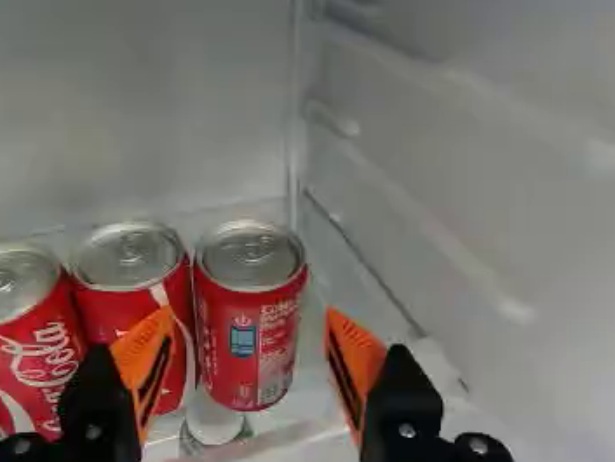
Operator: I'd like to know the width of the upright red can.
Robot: 5.1cm
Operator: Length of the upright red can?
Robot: 11.1cm
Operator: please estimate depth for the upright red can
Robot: 19.3cm
